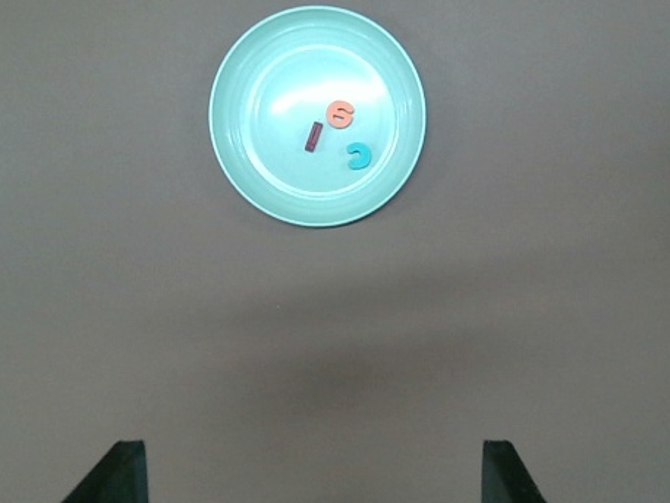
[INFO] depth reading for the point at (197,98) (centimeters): 54.1
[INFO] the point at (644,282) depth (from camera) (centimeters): 55.3
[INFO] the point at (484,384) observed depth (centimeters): 57.4
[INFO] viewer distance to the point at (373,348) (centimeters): 57.2
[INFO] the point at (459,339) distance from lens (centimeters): 56.7
